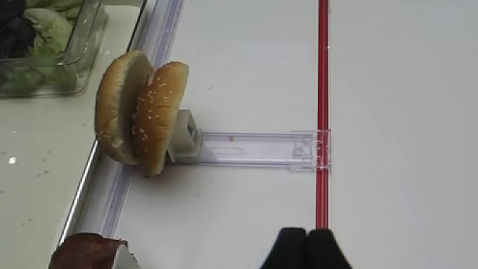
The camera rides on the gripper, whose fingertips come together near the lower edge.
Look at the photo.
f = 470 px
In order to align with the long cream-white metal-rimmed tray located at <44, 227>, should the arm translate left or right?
left
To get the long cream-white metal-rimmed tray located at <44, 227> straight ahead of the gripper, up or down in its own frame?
down
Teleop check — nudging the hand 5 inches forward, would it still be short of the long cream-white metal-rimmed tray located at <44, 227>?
yes
